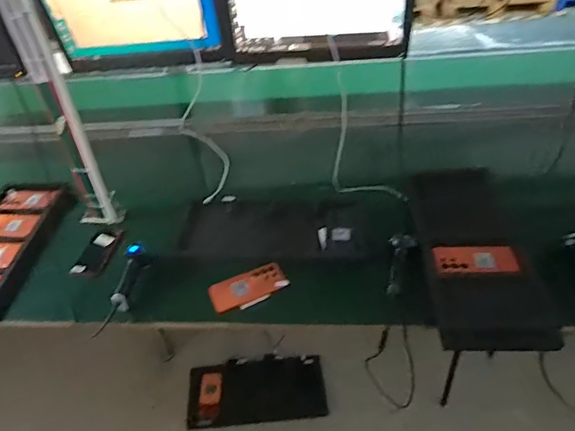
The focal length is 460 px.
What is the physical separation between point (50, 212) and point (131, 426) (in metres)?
0.752

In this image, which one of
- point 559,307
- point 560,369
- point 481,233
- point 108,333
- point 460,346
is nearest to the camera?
point 460,346

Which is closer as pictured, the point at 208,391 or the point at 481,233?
the point at 481,233

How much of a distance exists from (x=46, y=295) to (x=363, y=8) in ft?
3.315

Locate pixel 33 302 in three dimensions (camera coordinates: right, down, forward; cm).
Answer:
(-64.8, 22.2, 114.2)

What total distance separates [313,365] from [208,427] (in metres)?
0.410

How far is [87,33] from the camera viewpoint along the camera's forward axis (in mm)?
918

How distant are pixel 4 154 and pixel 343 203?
1967mm

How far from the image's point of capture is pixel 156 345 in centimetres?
159.0

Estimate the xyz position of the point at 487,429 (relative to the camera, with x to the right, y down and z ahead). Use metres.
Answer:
(0.610, 0.658, 1.450)

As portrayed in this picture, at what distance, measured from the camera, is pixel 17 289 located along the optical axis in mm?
1128

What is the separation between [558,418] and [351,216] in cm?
91.0

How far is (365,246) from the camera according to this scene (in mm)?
1141

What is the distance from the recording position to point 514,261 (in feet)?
3.165

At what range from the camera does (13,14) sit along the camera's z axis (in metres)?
0.898

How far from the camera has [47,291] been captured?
3.808 ft

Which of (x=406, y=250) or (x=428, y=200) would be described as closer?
(x=406, y=250)

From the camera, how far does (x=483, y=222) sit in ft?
4.008

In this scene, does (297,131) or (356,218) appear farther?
(297,131)

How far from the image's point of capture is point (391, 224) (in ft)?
3.714

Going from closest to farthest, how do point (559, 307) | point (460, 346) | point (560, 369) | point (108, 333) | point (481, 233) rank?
point (460, 346) < point (559, 307) < point (481, 233) < point (560, 369) < point (108, 333)

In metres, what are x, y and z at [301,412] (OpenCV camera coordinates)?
(0.044, 0.677, 1.588)

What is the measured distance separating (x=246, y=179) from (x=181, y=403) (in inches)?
31.20
